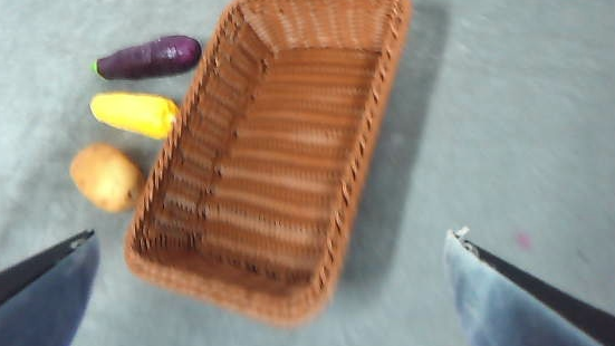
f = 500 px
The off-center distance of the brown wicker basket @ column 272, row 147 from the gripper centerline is 1 cm to the left.
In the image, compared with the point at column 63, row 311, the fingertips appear higher.
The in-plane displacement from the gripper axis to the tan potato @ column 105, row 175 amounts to 17 cm to the left and 13 cm down.
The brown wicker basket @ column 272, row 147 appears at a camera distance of 48 cm.
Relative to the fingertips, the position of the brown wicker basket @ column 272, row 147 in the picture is higher.
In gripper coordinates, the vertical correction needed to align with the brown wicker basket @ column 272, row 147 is 10 cm down.
